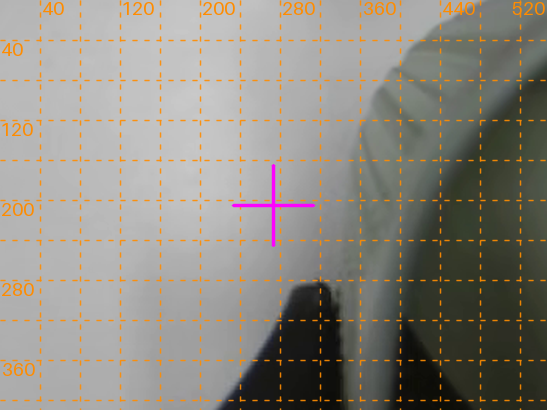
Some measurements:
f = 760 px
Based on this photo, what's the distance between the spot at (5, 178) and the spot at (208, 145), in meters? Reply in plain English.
Just about 0.061 meters.
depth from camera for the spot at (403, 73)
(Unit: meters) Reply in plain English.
The camera is 0.223 meters from the spot at (403, 73).
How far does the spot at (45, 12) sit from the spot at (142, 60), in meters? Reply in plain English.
About 0.032 meters.
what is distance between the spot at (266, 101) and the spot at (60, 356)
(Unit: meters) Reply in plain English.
I get 0.098 meters.
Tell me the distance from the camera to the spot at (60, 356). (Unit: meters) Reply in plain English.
I'd estimate 0.238 meters.
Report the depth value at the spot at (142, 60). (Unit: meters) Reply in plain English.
I'd estimate 0.232 meters.
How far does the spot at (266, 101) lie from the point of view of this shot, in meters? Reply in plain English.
The camera is 0.232 meters from the spot at (266, 101).
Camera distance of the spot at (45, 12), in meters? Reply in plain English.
Approximately 0.232 meters.
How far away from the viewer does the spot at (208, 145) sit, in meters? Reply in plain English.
0.233 meters or so.
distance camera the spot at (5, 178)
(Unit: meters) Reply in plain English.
The spot at (5, 178) sits about 0.236 meters away.
